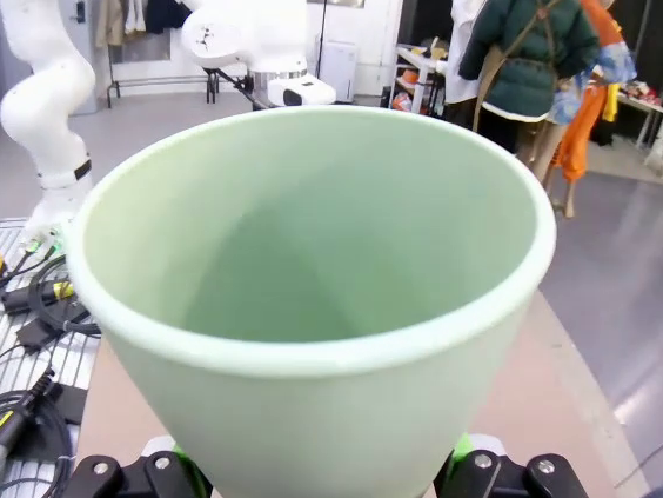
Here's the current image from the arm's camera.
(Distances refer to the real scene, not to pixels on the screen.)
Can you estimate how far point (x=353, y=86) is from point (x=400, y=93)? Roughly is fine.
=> about 0.9 meters
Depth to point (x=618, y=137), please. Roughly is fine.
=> about 4.7 meters
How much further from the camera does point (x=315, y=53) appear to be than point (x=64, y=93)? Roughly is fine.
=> about 3.0 meters
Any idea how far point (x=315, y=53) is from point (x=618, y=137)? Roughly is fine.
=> about 4.1 meters
